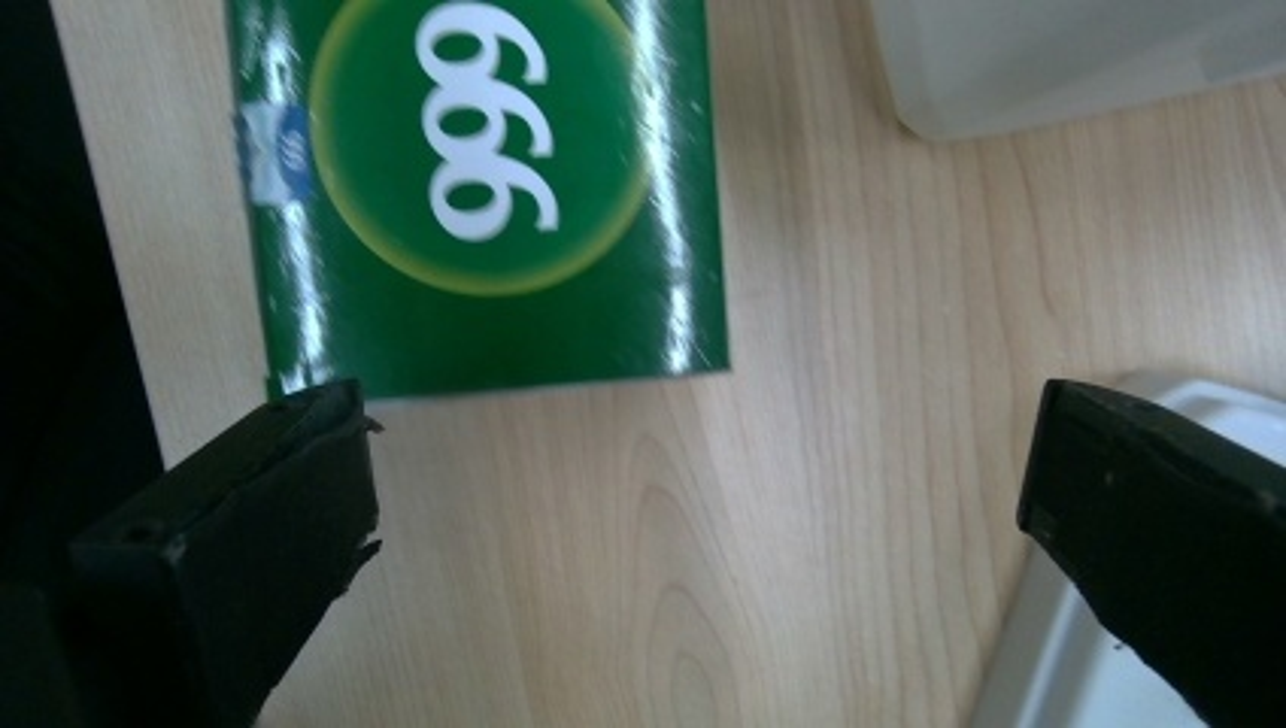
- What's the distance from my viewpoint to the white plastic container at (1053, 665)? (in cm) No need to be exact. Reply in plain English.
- Roughly 19 centimeters.
